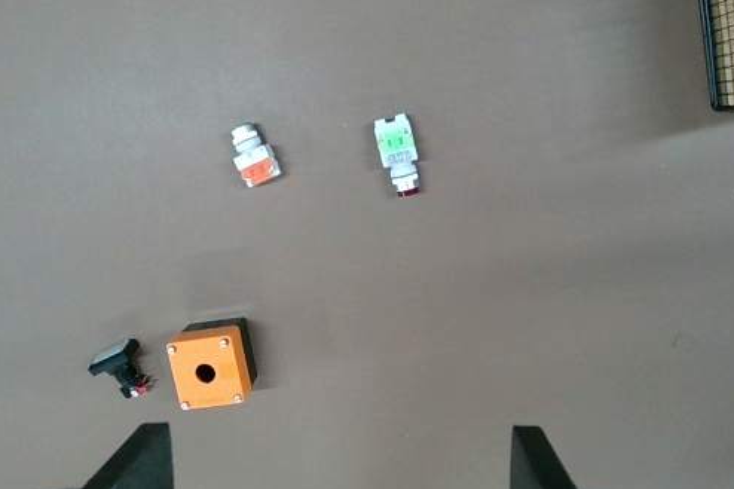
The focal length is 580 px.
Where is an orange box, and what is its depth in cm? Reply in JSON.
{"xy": [210, 357], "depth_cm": 61.3}
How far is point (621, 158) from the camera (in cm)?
61.7
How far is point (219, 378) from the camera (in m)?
0.62
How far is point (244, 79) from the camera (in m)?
0.61
